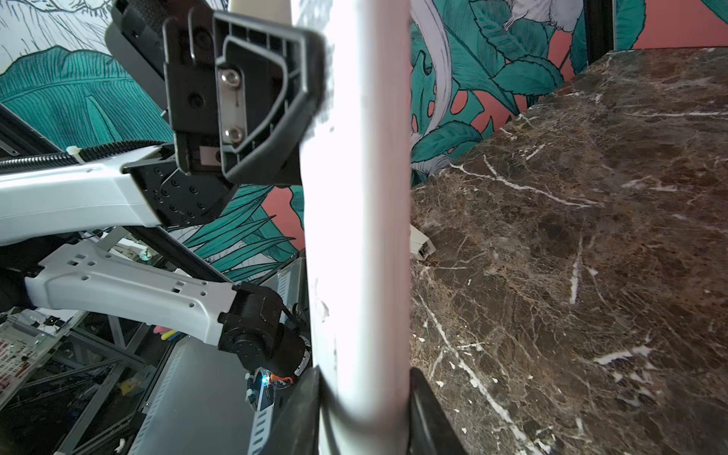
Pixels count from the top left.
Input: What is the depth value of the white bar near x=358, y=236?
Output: I'd estimate 6.2 centimetres.
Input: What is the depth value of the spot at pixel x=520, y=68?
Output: I'd estimate 54.0 centimetres.
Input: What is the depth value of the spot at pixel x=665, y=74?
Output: I'd estimate 38.3 centimetres.
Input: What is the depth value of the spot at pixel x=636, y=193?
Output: I'd estimate 29.4 centimetres.
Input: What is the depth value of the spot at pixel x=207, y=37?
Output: I'd estimate 10.9 centimetres.
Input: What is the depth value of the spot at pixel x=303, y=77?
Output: I'd estimate 6.5 centimetres.
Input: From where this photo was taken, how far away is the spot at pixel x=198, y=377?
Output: It's about 56.6 centimetres away.
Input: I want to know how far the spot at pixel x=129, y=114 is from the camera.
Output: Its depth is about 48.0 centimetres.
